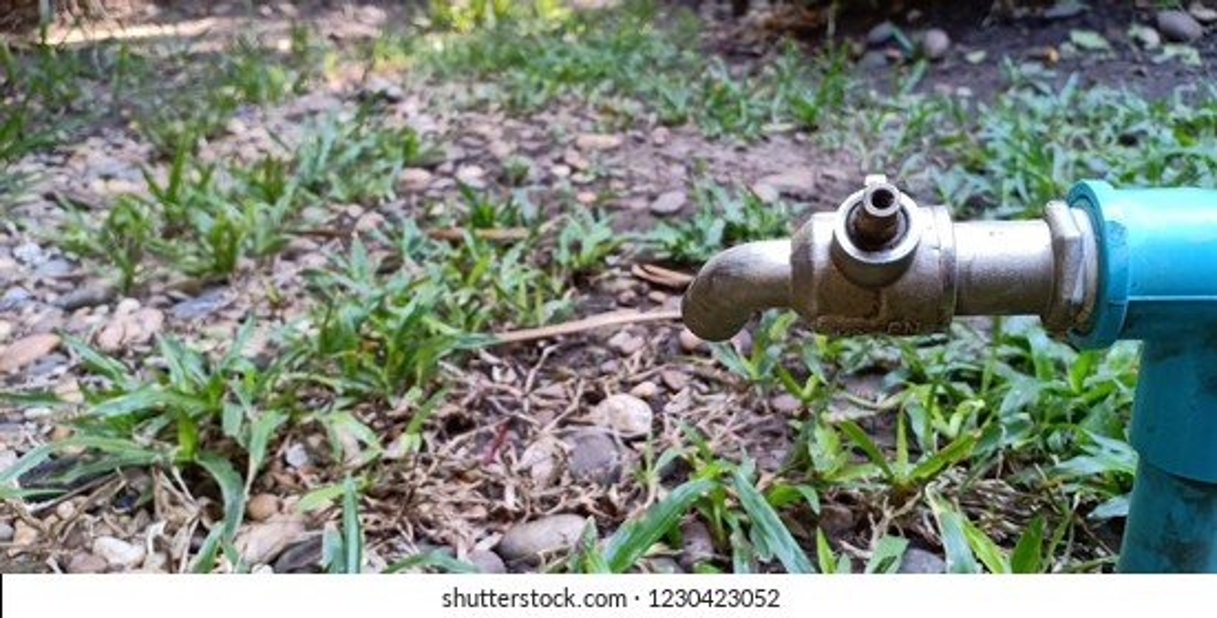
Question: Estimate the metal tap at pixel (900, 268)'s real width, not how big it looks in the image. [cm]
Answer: 3.3 cm

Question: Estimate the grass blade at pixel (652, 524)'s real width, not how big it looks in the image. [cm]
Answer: 0.8 cm

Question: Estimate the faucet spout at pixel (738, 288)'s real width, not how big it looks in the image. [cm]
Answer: 1.5 cm

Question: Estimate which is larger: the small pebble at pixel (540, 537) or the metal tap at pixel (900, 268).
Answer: The metal tap

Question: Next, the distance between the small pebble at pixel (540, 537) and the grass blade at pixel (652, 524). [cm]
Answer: 3.9 cm

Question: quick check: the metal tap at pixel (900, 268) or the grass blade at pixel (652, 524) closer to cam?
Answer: The metal tap

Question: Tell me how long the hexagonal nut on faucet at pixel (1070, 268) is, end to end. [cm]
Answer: 2.5 cm

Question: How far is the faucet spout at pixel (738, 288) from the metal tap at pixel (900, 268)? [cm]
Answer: 3.9 cm

